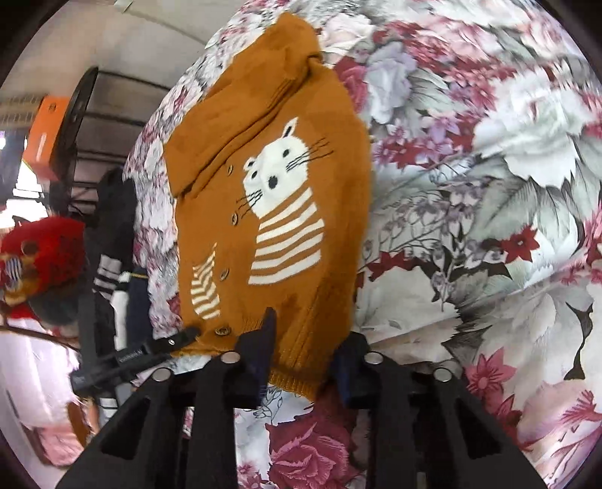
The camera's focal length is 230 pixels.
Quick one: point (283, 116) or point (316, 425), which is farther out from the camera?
point (283, 116)

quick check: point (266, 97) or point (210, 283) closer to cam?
point (266, 97)

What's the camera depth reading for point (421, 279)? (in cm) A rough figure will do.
9 cm

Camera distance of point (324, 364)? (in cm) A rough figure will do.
9 cm

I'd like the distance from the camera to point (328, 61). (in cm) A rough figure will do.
16 cm

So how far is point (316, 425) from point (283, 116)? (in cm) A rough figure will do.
22 cm

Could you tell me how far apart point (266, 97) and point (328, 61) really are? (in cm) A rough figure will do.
7 cm

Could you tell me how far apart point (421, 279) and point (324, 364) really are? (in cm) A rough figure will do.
6 cm

